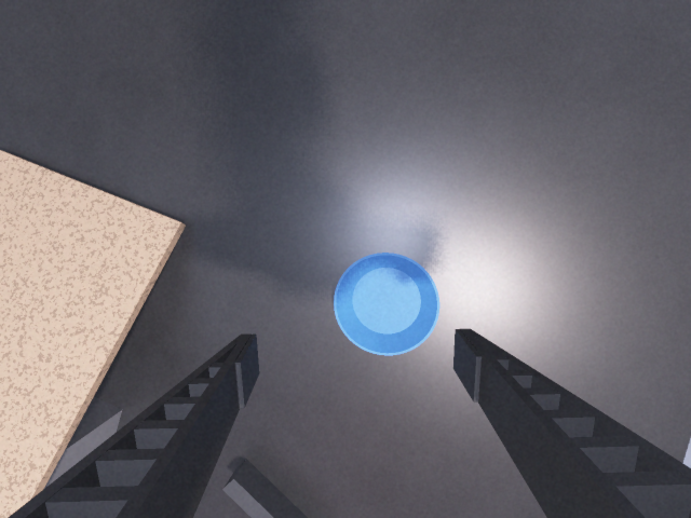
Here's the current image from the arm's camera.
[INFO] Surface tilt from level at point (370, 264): 45°
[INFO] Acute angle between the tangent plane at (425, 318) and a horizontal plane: 47°
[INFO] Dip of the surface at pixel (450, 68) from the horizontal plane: 0°
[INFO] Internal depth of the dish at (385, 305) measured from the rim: 1 cm
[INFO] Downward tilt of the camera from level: 79°
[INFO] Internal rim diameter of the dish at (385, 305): 6 cm
